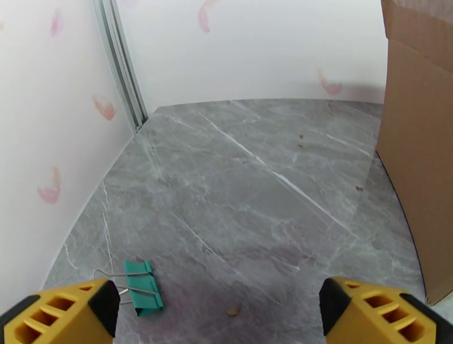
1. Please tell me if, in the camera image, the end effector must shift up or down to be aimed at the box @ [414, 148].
up
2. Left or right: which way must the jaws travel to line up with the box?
right
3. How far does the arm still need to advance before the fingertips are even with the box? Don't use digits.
ten centimetres
